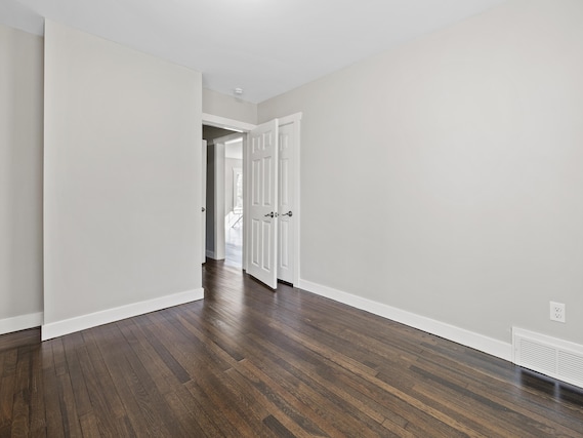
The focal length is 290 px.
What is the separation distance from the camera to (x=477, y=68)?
2.14m

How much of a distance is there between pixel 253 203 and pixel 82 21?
252 centimetres

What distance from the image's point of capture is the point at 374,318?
9.00 feet

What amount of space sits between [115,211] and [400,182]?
2633 mm

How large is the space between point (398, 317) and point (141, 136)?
9.76 feet

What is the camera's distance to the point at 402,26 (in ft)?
7.56

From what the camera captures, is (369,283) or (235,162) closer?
(369,283)

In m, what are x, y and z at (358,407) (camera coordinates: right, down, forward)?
(0.36, 1.02, 1.57)

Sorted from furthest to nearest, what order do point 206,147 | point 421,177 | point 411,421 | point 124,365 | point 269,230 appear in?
point 206,147 → point 269,230 → point 421,177 → point 124,365 → point 411,421

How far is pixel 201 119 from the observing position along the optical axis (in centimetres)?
328

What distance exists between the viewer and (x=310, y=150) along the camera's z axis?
3.48 meters

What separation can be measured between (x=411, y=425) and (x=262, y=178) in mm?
3095

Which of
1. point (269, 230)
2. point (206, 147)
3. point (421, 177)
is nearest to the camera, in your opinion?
point (421, 177)

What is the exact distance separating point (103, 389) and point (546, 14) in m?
3.60

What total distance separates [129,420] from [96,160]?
2.10 metres

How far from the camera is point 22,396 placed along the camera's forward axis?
5.61ft

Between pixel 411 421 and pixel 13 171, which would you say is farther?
pixel 13 171

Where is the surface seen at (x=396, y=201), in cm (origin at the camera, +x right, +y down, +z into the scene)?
(97, -16, 268)

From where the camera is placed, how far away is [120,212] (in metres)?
2.77

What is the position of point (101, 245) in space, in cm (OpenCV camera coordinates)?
(-170, 24, 268)

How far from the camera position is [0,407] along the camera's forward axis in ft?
5.31

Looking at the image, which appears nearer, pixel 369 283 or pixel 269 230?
pixel 369 283

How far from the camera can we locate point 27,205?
2.59 meters
